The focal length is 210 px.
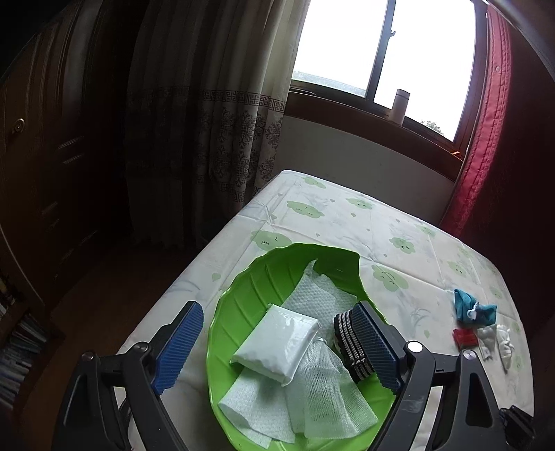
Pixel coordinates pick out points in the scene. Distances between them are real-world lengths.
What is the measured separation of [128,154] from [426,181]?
137.7 cm

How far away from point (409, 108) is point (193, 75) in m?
0.95

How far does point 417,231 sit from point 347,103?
0.66m

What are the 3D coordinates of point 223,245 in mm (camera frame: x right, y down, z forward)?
(-75, 1, 285)

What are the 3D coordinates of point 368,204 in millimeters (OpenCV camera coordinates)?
(210, -93, 466)

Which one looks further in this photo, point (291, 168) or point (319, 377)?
point (291, 168)

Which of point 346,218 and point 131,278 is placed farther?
point 131,278

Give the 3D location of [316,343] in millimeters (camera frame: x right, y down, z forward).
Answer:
(35, 91, 181)

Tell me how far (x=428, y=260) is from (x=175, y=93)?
101.9 centimetres

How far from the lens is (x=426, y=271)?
0.33 m

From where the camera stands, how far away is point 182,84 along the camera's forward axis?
2.044 ft

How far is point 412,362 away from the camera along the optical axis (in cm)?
6.0

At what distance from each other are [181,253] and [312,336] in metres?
1.14

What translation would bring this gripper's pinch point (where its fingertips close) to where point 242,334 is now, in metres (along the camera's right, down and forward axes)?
(-0.033, 0.048, 0.053)

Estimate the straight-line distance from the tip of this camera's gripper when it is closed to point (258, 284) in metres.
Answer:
0.09

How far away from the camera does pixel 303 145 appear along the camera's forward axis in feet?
2.73

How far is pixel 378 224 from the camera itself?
0.41 metres

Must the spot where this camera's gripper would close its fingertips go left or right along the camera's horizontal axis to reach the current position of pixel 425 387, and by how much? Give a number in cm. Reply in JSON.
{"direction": "right", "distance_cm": 4.8}

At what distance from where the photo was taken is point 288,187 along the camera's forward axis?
17.96 inches

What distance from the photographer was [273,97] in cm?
67.7

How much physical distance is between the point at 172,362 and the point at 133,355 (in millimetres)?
18

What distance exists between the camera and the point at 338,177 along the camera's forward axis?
2.833ft

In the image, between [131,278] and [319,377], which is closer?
[319,377]

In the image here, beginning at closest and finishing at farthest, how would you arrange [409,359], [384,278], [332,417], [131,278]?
[409,359]
[332,417]
[384,278]
[131,278]

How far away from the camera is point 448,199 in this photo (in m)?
0.67

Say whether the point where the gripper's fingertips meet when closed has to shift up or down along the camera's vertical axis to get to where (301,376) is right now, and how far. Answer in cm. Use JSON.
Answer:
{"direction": "down", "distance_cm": 7.0}

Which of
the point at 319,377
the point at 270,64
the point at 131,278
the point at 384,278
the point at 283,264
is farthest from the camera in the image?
the point at 131,278
